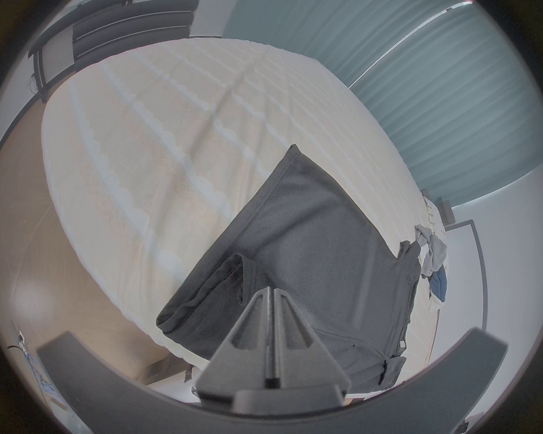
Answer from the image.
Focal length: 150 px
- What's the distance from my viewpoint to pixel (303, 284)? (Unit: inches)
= 6.4
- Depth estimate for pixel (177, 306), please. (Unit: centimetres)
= 9.8
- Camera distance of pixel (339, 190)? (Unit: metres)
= 0.239
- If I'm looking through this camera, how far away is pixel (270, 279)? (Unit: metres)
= 0.144
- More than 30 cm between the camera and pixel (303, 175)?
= no
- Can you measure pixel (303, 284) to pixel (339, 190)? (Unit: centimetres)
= 16.9
